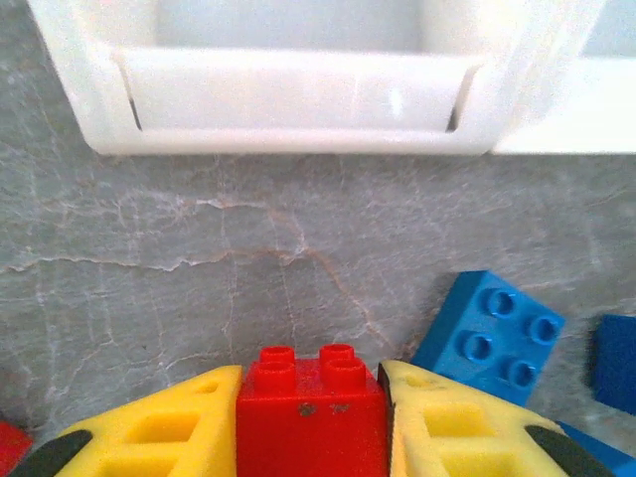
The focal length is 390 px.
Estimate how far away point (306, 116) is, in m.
0.110
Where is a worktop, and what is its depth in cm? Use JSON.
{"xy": [200, 238], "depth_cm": 13.8}
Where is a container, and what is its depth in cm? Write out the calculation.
Location: (297, 89)
Edges: (59, 77), (555, 77)
Size in the image = 555 - 59 = 496 px
True size ≈ 13.4 cm
Depth = focal length * true size / size in the image = 390 * 13.4 / 496 = 10.5 cm
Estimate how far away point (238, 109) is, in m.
0.107
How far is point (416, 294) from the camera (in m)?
0.143
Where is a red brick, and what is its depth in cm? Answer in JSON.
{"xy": [310, 411], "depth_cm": 8.0}
